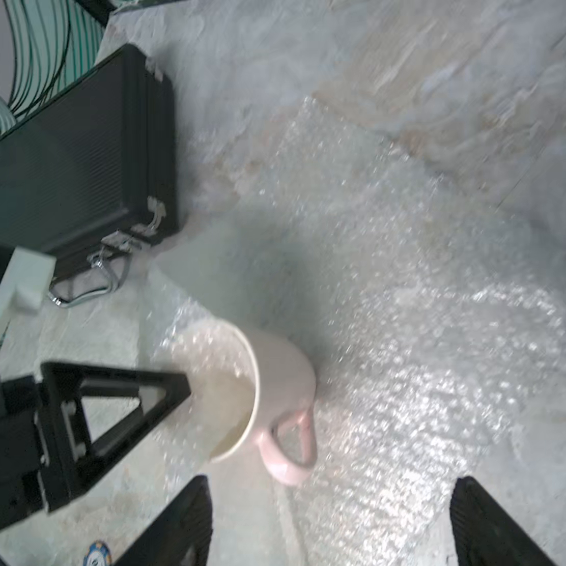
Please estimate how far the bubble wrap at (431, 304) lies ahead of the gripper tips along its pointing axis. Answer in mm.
~178 mm
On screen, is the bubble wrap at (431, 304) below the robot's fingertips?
no
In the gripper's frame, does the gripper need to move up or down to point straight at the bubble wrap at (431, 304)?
down
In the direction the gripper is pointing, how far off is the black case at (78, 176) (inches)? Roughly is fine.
~13 in
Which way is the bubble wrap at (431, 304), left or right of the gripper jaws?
right
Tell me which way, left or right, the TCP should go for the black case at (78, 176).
left
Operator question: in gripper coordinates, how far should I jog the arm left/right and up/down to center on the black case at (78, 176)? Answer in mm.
left by 282 mm, up by 34 mm
